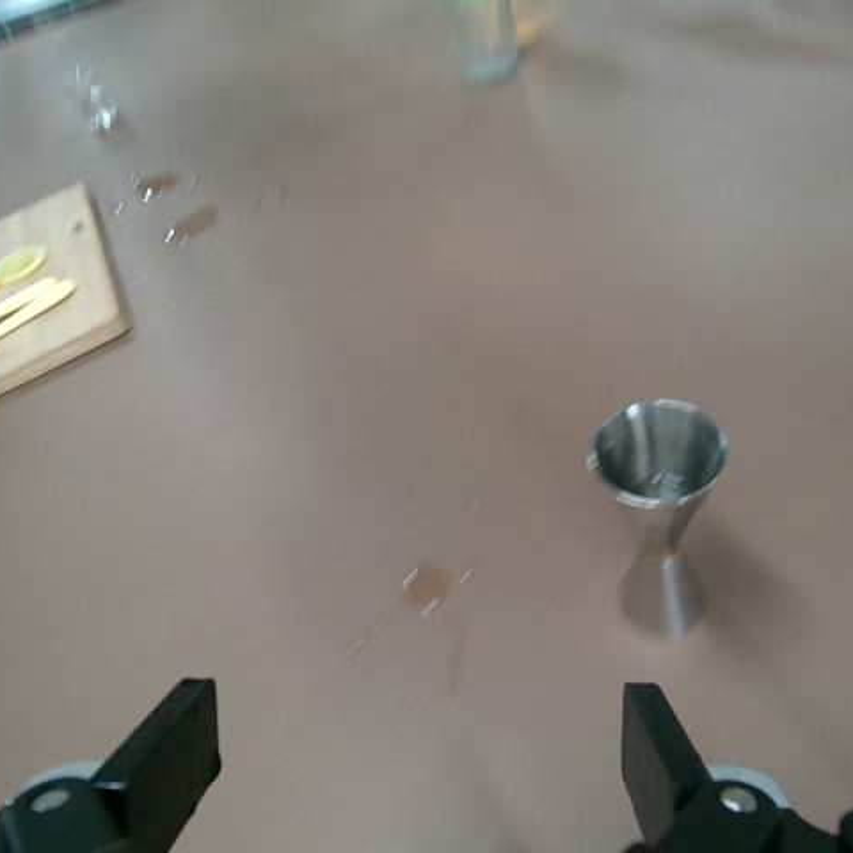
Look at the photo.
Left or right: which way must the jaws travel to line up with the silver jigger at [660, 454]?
right
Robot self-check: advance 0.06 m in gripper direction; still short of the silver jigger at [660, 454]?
yes
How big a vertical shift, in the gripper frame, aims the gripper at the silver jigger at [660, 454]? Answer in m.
0.046 up
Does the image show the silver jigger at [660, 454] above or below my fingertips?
above
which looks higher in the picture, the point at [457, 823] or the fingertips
the fingertips
